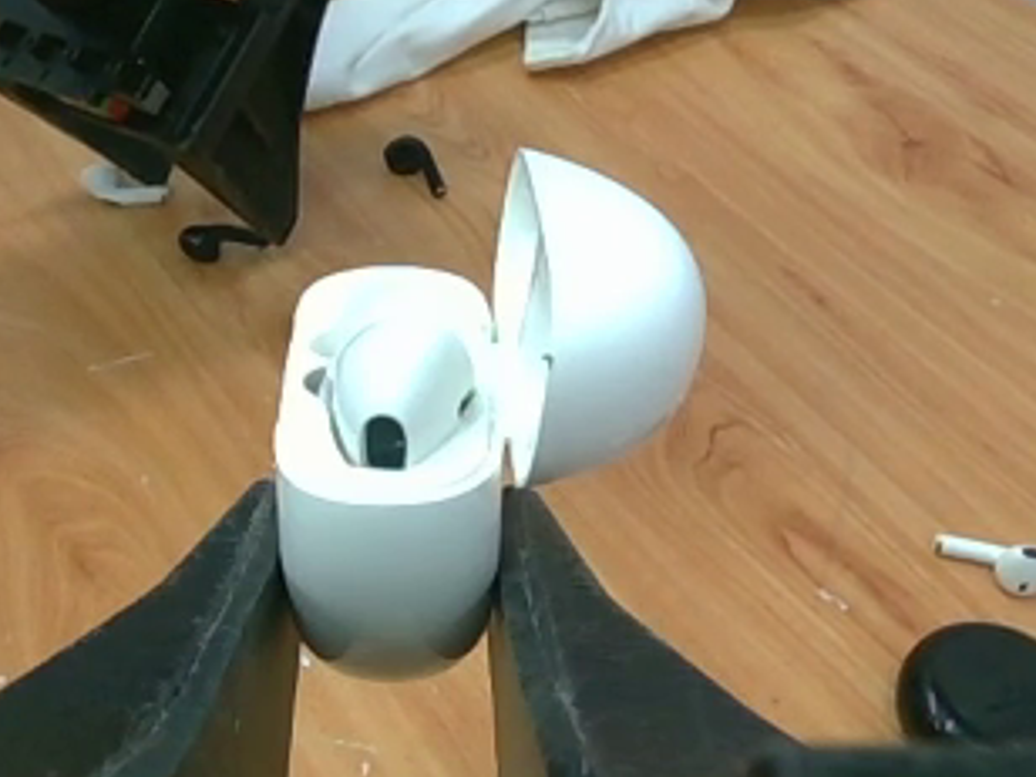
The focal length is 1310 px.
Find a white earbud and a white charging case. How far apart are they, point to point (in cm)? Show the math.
White earbud: pixel (401, 388), depth ≈ 11.4 cm
White charging case: pixel (586, 341), depth ≈ 10.9 cm
Offset across the image ≈ 1.6 cm
Depth offset = 11.4 − 10.9 = 0.5 cm
Distance = √(offset across the image² + depth offset²) = √(1.6² + 0.5²) = 1.7 cm
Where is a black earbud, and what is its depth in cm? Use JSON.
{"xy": [408, 156], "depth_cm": 51.7}
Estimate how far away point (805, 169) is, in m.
0.535
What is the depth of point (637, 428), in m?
0.115
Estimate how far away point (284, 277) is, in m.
0.469
